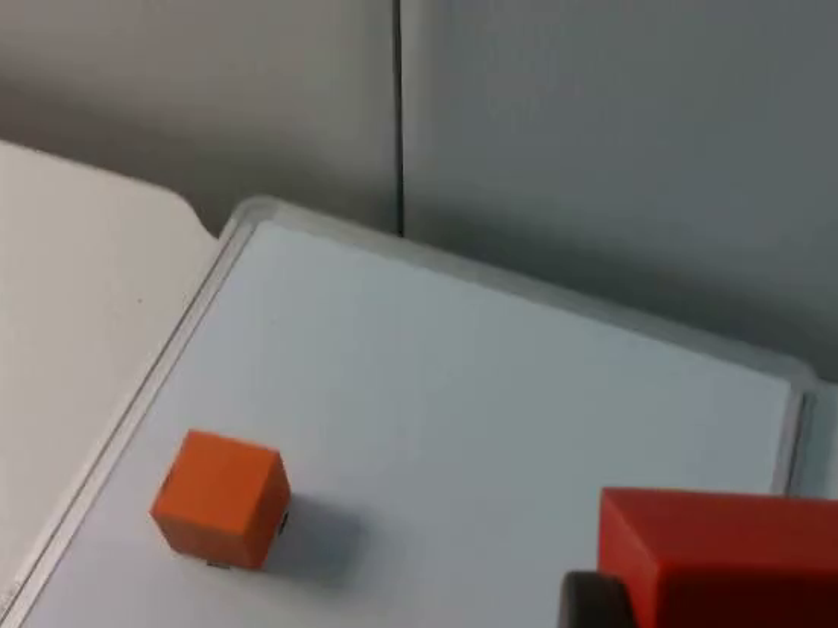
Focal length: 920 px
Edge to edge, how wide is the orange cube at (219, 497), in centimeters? About 7.1 cm
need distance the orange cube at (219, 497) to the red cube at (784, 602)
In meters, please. About 0.408 m
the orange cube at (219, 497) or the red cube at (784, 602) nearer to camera The red cube
